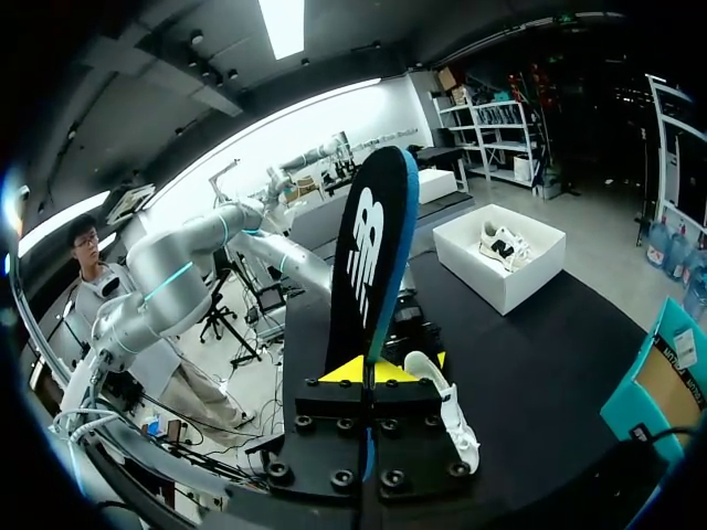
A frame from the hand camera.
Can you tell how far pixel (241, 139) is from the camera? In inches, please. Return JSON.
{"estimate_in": 138}

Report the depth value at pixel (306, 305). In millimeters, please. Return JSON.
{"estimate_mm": 962}

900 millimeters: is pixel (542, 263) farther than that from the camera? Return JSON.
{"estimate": false}

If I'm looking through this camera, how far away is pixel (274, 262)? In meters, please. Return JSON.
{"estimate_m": 0.64}

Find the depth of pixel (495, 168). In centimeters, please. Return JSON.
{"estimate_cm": 359}

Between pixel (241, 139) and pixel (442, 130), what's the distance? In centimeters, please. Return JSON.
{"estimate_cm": 395}

